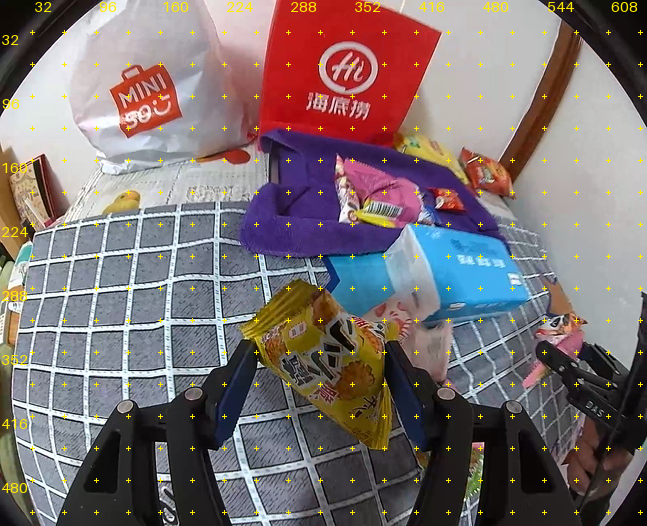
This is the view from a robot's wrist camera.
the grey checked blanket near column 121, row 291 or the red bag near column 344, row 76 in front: grey checked blanket
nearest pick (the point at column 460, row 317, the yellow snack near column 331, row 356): yellow snack near column 331, row 356
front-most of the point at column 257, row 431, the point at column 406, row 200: point at column 257, row 431
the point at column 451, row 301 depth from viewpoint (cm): 17.7
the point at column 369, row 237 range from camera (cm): 23.0
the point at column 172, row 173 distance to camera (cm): 27.2
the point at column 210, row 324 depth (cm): 18.0
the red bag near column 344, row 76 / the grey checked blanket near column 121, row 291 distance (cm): 37.3
